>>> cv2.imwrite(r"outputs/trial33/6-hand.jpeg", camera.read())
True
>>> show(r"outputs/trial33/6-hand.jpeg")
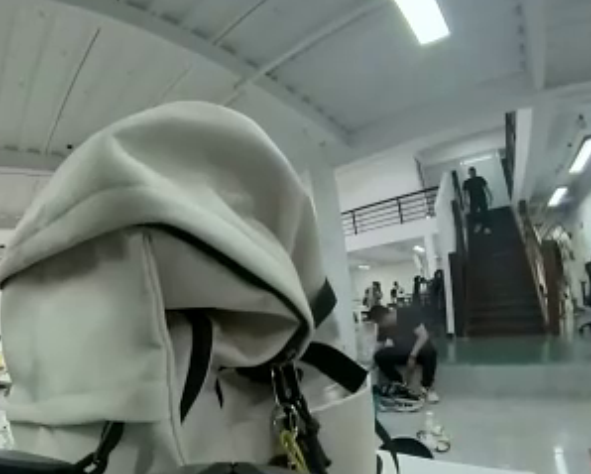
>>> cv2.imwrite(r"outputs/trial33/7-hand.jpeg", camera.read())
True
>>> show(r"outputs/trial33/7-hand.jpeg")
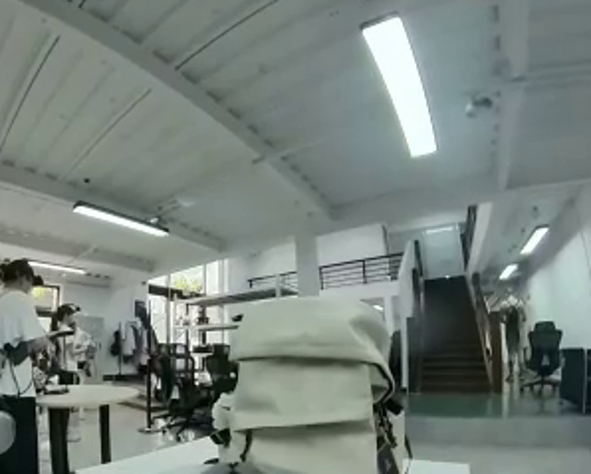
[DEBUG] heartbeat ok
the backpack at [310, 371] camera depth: 0.47 metres
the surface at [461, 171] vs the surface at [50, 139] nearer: the surface at [50, 139]
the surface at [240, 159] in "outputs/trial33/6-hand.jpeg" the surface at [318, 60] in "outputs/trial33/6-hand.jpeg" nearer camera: the surface at [240, 159] in "outputs/trial33/6-hand.jpeg"
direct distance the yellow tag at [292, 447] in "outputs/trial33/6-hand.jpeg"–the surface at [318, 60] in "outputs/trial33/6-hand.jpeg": 2.73 metres
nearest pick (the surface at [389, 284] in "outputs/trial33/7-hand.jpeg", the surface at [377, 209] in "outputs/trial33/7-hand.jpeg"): the surface at [377, 209] in "outputs/trial33/7-hand.jpeg"
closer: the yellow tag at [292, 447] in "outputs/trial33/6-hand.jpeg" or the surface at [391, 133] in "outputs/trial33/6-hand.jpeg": the yellow tag at [292, 447] in "outputs/trial33/6-hand.jpeg"
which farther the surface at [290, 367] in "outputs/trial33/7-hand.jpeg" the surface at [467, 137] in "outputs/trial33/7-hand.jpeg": the surface at [467, 137] in "outputs/trial33/7-hand.jpeg"
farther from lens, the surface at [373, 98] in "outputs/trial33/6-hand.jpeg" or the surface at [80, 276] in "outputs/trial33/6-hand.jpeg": the surface at [373, 98] in "outputs/trial33/6-hand.jpeg"
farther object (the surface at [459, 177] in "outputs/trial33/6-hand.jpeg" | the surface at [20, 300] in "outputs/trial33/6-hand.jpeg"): the surface at [459, 177] in "outputs/trial33/6-hand.jpeg"
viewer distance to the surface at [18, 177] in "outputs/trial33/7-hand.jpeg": 2.25 metres
